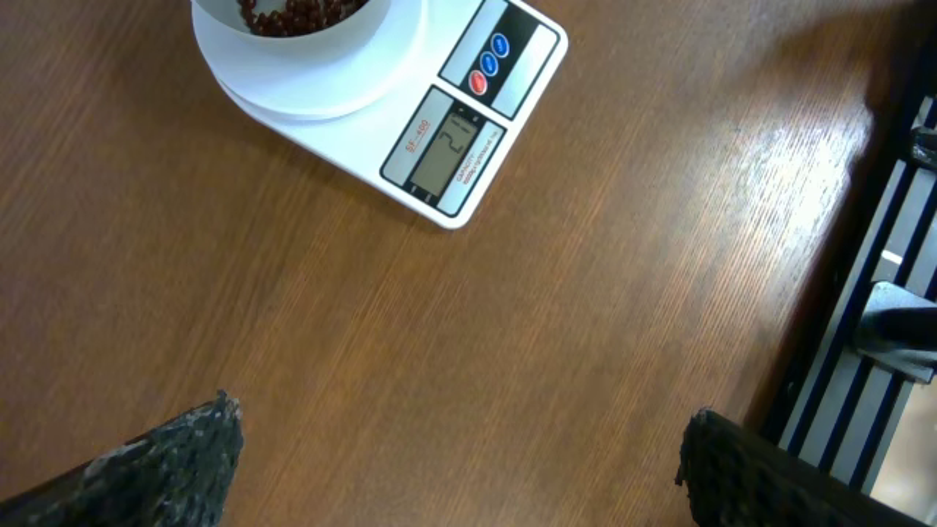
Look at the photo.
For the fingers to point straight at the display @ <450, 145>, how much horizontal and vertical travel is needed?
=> Jog 1.2 centimetres to the left and 0.8 centimetres up.
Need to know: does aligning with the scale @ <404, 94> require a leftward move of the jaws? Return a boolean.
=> true
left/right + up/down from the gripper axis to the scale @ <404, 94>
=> The sideways and vertical offset from the gripper's axis to the scale @ <404, 94> is 4.0 centimetres to the left and 3.7 centimetres up.
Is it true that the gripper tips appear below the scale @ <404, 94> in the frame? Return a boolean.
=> True.
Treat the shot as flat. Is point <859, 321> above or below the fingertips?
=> Point <859, 321> appears above the fingertips in the shot.
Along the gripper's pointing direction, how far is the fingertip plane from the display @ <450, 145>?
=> Looks like 23.1 centimetres.
